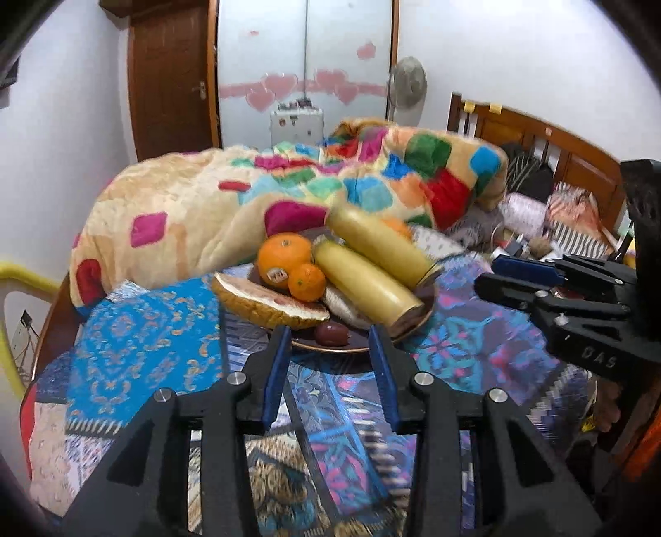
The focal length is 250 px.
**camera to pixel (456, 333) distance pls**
0.216 m

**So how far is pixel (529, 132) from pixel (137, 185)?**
1.643 m

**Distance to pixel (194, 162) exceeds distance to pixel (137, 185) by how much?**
0.243 m

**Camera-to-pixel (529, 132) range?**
0.867 m

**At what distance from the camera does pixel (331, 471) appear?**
0.124 m

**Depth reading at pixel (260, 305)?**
0.187 m

